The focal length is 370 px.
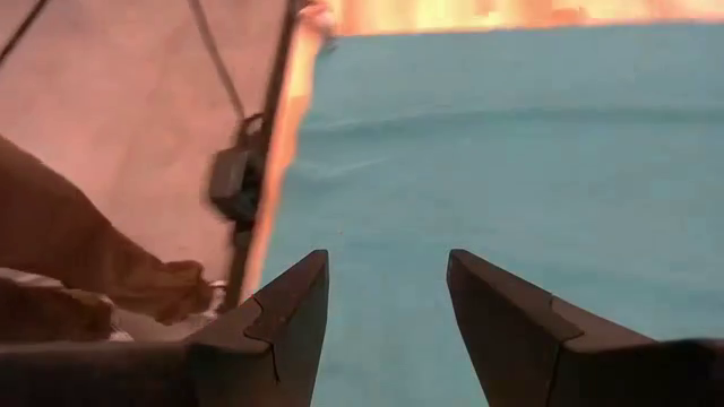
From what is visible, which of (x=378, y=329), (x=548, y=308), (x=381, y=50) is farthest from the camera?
(x=381, y=50)

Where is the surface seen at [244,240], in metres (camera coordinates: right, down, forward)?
(-0.097, 0.029, 0.307)

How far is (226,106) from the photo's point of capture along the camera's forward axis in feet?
4.943

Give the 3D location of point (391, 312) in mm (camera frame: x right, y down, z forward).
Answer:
(23, 77, 264)

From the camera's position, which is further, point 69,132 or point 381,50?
point 69,132

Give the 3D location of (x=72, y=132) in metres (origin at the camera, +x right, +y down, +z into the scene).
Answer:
(-1.208, -0.304, 1.521)

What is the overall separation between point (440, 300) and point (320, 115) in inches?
8.32

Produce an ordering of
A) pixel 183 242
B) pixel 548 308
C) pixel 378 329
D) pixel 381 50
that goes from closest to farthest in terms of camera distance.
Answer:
pixel 548 308 < pixel 378 329 < pixel 381 50 < pixel 183 242

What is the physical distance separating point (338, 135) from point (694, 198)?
29.4 centimetres

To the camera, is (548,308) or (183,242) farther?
(183,242)

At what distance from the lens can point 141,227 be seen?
124.5 cm

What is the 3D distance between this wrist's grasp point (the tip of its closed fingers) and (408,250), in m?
0.180

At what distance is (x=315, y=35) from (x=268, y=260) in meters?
0.279

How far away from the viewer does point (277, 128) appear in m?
0.365

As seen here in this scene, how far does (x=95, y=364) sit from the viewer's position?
0.109ft

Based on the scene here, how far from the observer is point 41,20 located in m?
1.995

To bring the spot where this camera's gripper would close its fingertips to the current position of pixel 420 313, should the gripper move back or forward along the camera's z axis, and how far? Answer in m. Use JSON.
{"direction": "forward", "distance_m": 0.152}

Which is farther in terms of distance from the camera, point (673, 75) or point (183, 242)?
point (183, 242)

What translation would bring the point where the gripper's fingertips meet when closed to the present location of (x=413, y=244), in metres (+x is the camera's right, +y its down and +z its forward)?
(0.031, 0.013, 0.179)

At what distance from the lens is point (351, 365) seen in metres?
0.250

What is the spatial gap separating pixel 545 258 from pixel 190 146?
142.1 centimetres

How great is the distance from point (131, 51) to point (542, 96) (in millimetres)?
2042

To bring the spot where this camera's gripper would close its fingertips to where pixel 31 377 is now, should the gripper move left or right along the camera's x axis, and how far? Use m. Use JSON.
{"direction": "left", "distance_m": 0.041}

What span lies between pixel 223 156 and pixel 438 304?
0.200 metres

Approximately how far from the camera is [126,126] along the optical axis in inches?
59.51

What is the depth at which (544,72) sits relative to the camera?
0.358m

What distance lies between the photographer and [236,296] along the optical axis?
0.930 feet
